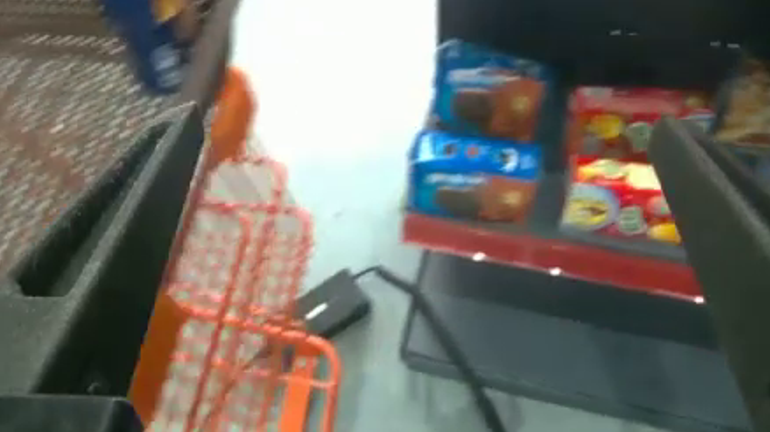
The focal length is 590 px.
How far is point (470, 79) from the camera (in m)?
0.688
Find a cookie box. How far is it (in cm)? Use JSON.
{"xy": [475, 174], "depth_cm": 61.7}
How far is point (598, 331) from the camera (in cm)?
106.5
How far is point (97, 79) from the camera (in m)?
0.466
